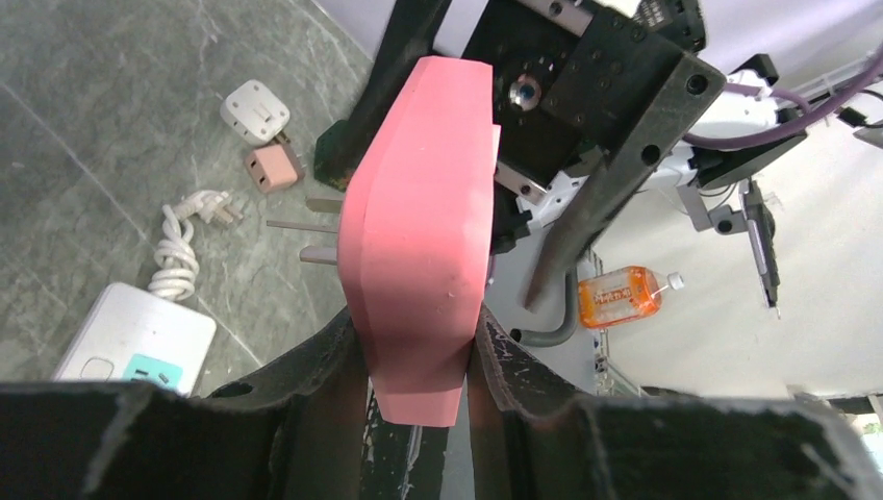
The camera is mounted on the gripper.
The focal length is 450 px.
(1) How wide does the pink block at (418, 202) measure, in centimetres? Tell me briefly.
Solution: The width across the pink block at (418, 202) works out to 3.2 cm.
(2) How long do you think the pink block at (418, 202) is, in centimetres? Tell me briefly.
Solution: The span of the pink block at (418, 202) along its longest direction is 12.2 cm.
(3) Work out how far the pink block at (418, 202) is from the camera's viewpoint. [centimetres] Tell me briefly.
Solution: The z-distance from the camera to the pink block at (418, 202) is 9.6 cm.
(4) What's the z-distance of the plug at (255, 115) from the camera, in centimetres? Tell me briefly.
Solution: In this image, the depth of the plug at (255, 115) is roughly 46.7 cm.
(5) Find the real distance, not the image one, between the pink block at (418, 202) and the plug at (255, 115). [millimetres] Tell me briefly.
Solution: The pink block at (418, 202) and the plug at (255, 115) sit about 437 mm from each other.
